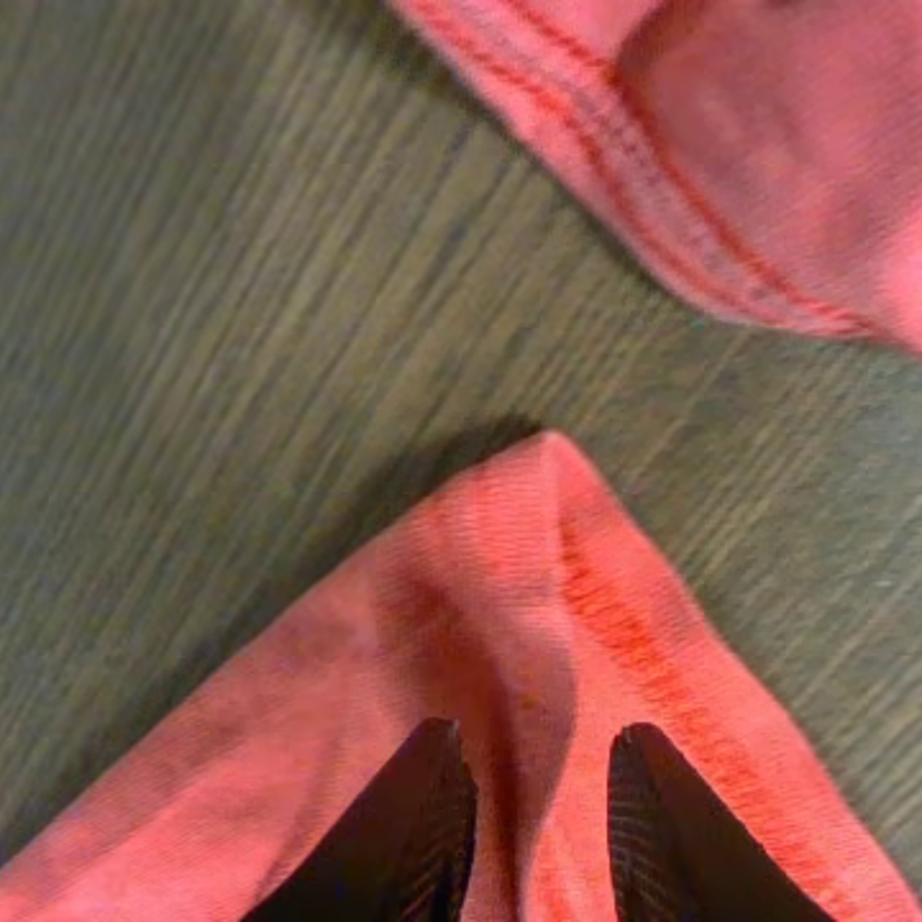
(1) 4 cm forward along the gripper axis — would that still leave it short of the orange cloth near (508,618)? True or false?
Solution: false
